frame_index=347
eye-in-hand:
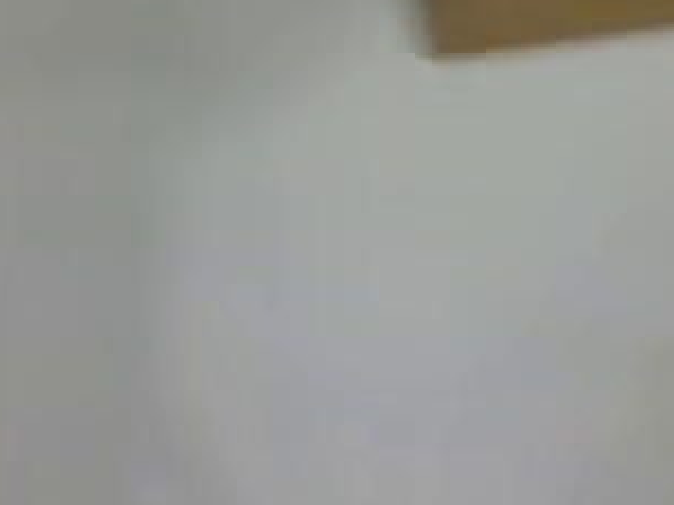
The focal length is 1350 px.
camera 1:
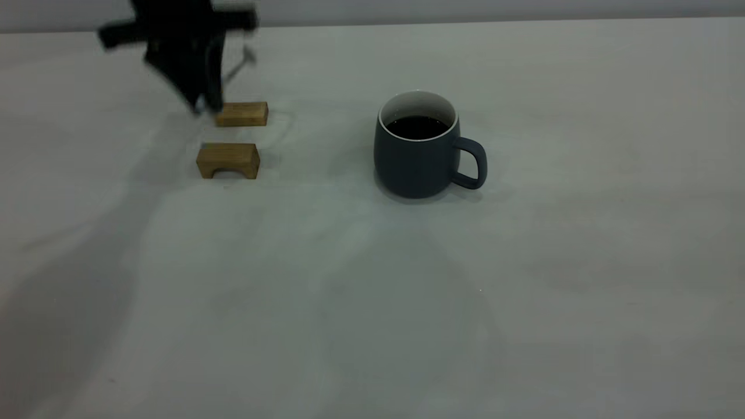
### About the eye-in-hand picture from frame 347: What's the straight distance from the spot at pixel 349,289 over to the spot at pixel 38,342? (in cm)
5.6 cm

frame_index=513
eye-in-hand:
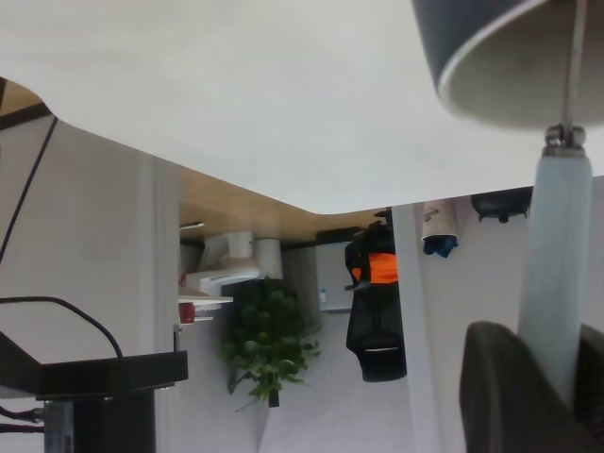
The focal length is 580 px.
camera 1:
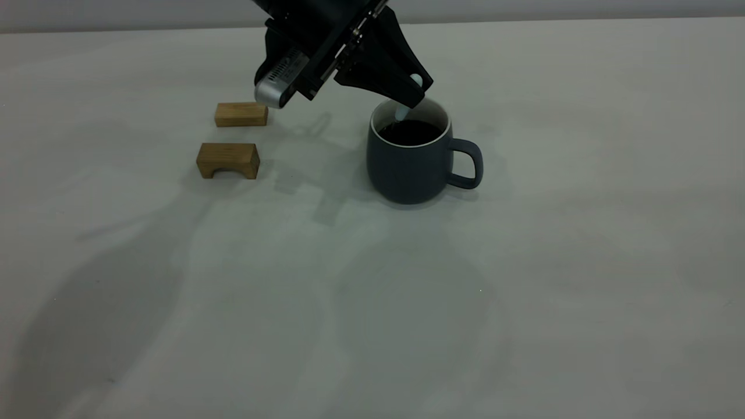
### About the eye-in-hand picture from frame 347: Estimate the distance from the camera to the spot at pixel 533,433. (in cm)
28.2 cm

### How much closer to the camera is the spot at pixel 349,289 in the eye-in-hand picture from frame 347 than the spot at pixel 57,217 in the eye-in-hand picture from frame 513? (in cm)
215.3 cm

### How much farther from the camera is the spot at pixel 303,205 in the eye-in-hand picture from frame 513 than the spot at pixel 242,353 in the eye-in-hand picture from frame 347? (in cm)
42.8 cm

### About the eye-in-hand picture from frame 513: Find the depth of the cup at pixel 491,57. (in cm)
15.4 cm

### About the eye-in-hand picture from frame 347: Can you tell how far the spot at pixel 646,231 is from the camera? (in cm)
25.0 cm

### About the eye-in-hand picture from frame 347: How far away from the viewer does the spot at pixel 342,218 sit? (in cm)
24.0 cm

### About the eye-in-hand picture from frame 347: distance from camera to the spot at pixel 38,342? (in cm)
25.0 cm

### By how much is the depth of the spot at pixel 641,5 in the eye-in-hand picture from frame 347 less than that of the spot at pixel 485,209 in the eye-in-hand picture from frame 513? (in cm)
140.8 cm

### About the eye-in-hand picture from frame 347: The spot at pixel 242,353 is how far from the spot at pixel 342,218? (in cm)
3.6 cm

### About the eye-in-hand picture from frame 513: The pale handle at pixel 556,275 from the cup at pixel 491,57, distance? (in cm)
6.8 cm

